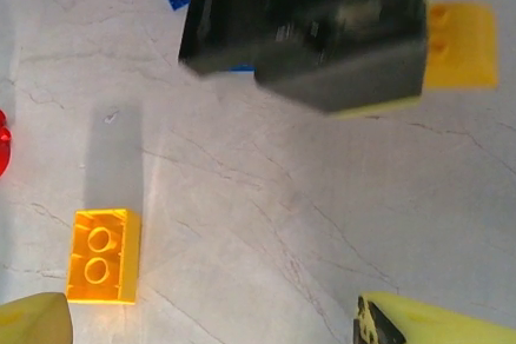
> To get my fingers lined up with the yellow lego at (104, 266), which way and how far do I move sideways? Answer in cm.
5.4 centimetres to the left.
> How much further along its pointing direction must the tool tip go to reach the level of the yellow lego at (104, 266)? Answer in cm.
11.9 centimetres.
